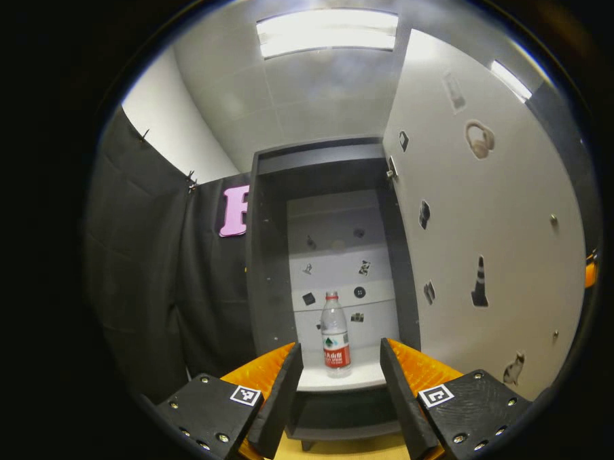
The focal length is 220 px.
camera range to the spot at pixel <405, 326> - 0.5 m
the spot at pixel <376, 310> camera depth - 0.6 m
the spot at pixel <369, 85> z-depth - 1.7 m
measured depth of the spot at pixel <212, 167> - 2.4 m
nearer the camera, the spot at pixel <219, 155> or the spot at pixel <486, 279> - the spot at pixel <486, 279>
